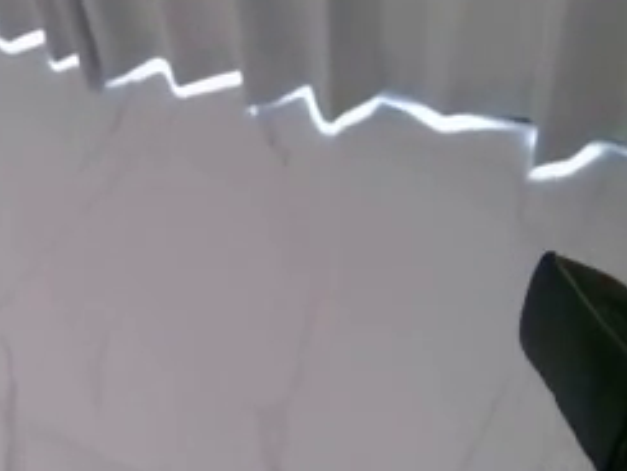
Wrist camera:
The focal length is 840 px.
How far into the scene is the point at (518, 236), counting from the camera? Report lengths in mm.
1432

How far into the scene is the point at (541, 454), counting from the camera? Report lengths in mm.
1169

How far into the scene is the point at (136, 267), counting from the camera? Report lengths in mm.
1422

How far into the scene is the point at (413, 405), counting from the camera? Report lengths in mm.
1226

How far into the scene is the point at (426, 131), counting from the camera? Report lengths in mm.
1616

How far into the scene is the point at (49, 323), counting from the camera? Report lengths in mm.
1340

